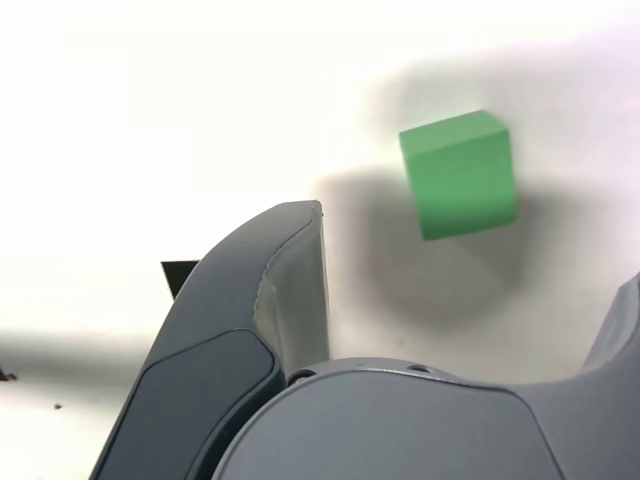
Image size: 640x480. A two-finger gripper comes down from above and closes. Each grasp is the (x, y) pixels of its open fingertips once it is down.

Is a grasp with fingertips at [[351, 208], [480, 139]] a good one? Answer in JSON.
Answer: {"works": false, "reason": "finger_hits_object"}

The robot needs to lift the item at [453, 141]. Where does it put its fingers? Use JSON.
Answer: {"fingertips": [[384, 182], [519, 150]]}

